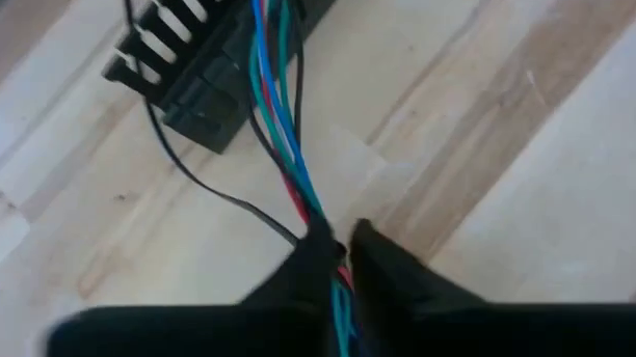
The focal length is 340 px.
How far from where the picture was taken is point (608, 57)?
0.158 metres

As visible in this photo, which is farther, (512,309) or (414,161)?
(414,161)

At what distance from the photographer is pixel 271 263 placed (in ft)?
0.540

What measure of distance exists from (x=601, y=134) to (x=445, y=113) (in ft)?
0.224

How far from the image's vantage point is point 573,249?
14.9 cm

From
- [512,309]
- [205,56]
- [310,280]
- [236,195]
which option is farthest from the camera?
[236,195]

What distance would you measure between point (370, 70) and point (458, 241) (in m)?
0.094

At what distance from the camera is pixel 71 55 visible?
0.193 meters

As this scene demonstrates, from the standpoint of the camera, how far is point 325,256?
7.7cm

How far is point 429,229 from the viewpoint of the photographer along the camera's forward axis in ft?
0.516

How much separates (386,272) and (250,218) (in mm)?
110

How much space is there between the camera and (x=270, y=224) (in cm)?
16.6

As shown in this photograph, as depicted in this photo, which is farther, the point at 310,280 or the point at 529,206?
the point at 529,206

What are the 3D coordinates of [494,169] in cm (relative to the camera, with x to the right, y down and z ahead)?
(8.2, -0.4, 15.7)

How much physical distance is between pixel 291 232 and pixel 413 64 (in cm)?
10.4

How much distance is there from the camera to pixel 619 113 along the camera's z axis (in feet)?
0.503

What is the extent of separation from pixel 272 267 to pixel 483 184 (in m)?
0.107

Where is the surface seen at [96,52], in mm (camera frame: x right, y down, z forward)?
(-129, -73, 192)

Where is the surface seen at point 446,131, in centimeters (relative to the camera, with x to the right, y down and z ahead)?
(6.2, -2.3, 16.3)

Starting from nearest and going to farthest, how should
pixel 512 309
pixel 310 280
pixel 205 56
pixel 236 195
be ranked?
1. pixel 512 309
2. pixel 310 280
3. pixel 205 56
4. pixel 236 195

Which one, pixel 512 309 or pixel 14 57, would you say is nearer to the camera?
pixel 512 309

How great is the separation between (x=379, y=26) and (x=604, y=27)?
104 millimetres

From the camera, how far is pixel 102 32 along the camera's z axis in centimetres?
19.4
